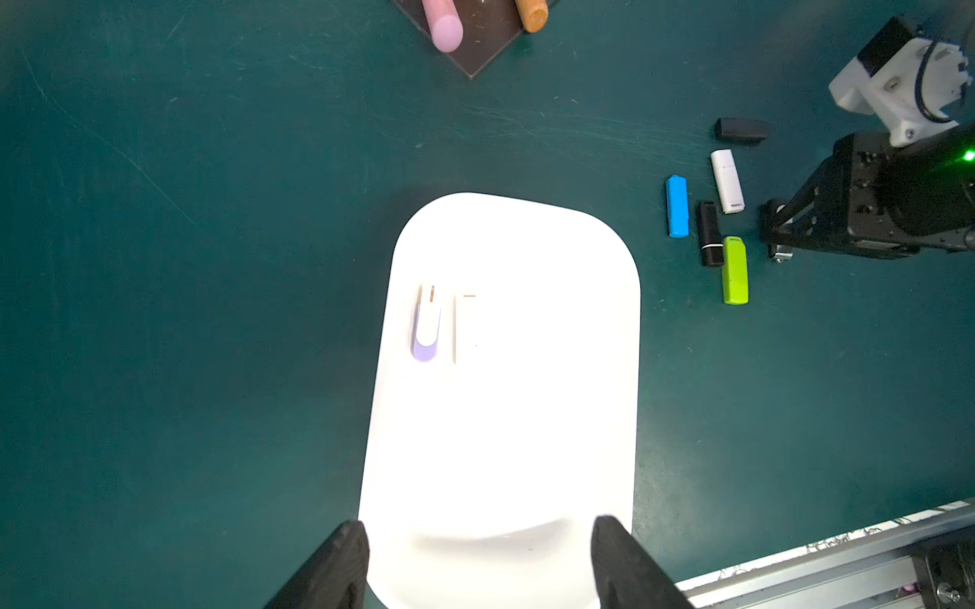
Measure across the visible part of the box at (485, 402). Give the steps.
Real size: about 17.8 cm
Edge pixels: (373, 398), (637, 409)
Size in the image = sqrt((637 - 373)^2 + (409 - 398)^2) = 264 px
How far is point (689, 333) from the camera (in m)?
0.299
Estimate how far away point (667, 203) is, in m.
0.309
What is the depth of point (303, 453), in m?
0.249
